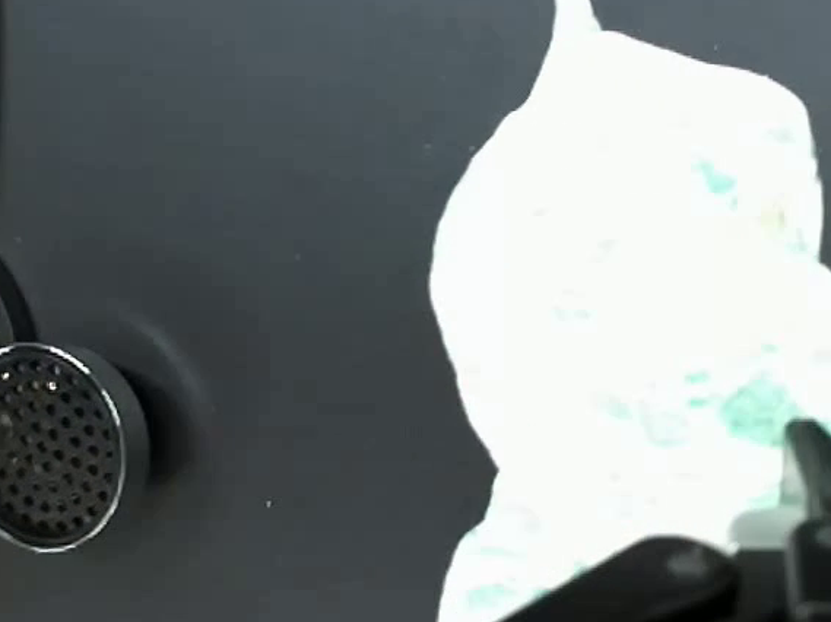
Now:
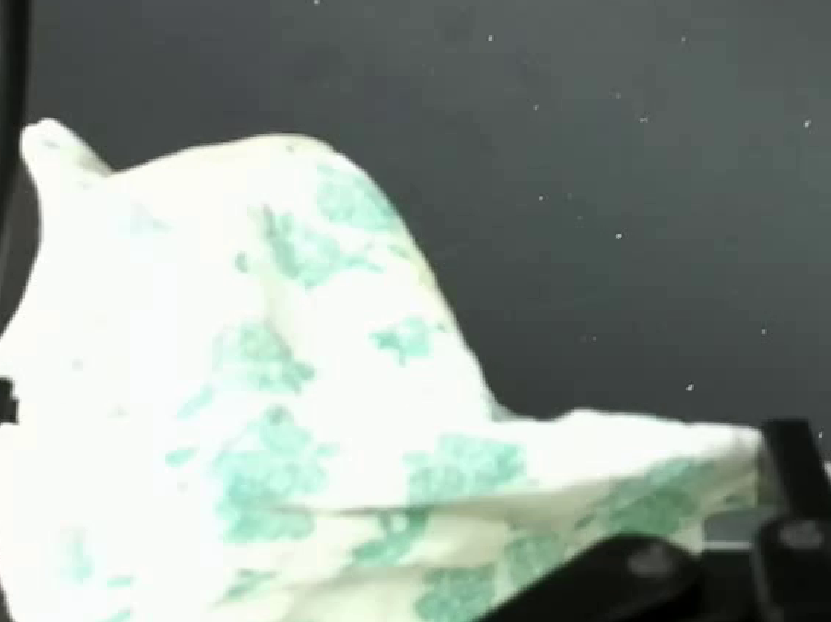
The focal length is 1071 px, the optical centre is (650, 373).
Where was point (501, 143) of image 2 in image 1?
[645, 13]
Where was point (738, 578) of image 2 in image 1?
on the gripper
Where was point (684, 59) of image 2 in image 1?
out of view
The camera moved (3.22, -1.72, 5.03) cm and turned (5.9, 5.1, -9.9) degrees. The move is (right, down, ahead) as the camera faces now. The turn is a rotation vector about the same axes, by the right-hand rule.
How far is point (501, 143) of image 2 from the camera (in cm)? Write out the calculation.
In image 1: (645, 13)
Lens distortion: small
Without the rotation = (645, 13) rotated by (-5.9, -5.1, 9.9) degrees = (602, 127)
Shift in x = 602 - 501 = 101 px
Pixels from centre = 602 - 650 = -48 px
Depth = (focal length * move right - pixels from centre * move ahead) / shift = (1071 * 3.22 - (-48) * 5.03) / 101 = (3448.62 - (-241.44)) / 101 = 3690.06 / 101 = 36.5 cm
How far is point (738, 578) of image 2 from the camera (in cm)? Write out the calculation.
In image 1: it moves with the camera, so can't triangulate
Estimated depth ≈ 12.8 cm
